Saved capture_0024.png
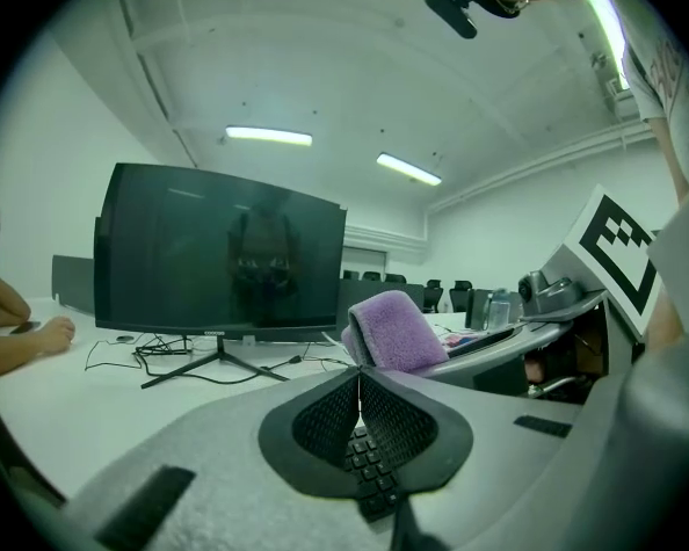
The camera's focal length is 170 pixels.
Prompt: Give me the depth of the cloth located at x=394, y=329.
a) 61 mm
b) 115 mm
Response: b

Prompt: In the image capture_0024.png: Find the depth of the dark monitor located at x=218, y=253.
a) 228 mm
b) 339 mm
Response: b

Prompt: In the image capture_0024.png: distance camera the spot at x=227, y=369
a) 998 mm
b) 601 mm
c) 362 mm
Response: c

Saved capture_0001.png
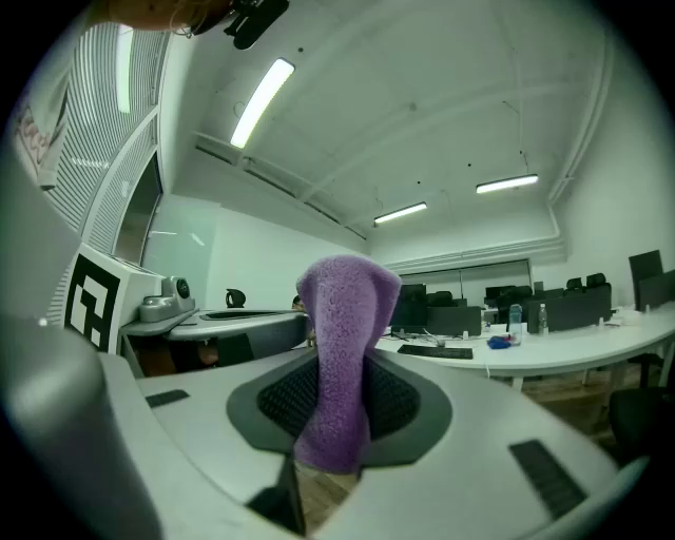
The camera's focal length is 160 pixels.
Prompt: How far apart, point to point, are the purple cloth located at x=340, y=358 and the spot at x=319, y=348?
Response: 16 mm

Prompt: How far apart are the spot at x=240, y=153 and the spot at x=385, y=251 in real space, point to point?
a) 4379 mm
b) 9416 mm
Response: a

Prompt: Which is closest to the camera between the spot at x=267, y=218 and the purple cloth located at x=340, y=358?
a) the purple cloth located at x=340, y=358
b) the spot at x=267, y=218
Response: a

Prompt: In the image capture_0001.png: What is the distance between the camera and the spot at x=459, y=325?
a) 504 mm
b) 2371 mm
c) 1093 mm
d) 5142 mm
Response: c

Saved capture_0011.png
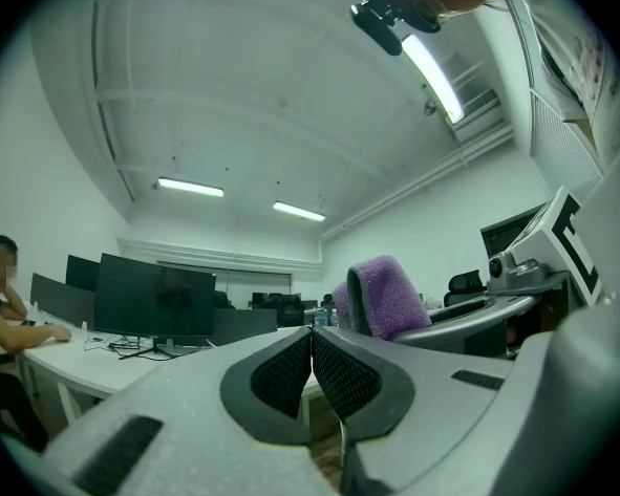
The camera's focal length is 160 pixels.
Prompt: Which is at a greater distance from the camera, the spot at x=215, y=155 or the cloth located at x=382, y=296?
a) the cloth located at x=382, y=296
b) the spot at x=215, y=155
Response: b

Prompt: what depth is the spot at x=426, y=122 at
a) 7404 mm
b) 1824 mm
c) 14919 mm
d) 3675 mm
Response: b

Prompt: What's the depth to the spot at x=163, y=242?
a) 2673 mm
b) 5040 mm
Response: a

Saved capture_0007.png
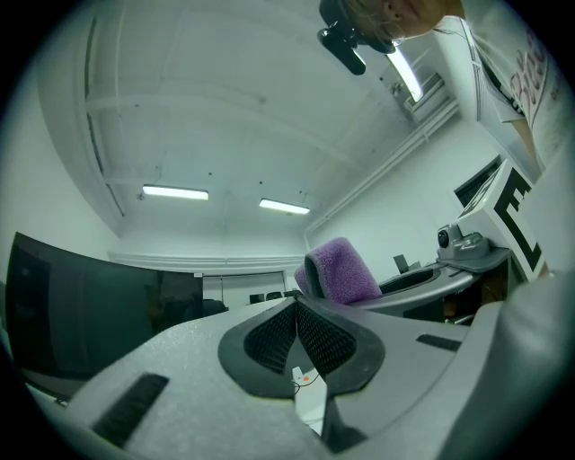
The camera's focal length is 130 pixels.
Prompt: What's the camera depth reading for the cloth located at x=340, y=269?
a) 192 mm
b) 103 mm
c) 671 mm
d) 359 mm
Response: b

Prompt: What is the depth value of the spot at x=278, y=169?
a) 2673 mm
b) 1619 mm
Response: a

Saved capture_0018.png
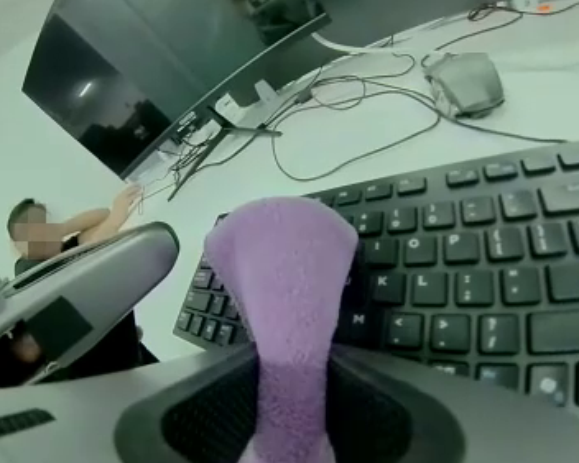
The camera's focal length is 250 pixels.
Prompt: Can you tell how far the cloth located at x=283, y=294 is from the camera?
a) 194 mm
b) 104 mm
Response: b

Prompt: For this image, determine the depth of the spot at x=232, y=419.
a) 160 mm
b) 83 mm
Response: b

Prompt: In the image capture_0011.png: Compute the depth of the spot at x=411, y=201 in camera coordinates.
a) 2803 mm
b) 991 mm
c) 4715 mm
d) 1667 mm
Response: a

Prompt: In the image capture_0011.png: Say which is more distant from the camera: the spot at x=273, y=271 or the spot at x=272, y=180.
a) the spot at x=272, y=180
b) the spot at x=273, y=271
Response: b

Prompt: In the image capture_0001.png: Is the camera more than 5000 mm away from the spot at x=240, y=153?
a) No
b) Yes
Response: a

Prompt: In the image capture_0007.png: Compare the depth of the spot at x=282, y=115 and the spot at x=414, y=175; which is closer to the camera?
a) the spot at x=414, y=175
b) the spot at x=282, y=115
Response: b

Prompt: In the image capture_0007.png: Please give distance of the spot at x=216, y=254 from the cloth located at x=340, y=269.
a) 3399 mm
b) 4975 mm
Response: a

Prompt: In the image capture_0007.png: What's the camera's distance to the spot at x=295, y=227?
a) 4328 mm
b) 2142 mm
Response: a

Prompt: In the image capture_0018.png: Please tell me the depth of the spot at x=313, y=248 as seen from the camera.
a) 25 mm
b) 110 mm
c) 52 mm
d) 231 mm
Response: b

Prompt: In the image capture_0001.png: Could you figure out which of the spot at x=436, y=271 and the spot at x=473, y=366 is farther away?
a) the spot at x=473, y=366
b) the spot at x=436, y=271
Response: b

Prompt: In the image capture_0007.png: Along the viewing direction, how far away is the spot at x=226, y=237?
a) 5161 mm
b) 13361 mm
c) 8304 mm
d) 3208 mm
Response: d

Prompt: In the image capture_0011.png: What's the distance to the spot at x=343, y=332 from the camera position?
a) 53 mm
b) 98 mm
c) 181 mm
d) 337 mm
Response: b

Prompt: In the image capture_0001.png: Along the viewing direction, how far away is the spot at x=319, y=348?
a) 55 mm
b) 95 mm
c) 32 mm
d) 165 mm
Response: b

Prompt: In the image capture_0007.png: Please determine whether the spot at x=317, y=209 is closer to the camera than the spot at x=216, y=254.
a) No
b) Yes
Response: a

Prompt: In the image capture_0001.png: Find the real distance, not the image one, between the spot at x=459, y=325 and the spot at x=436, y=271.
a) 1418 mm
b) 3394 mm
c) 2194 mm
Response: b

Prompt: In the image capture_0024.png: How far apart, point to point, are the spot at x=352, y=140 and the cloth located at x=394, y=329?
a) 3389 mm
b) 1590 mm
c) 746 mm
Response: a

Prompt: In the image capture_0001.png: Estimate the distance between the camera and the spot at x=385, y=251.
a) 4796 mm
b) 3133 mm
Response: a

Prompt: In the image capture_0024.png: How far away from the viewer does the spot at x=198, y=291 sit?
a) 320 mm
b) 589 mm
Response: a

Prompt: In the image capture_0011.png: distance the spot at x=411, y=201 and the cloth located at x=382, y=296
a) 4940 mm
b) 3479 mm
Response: b

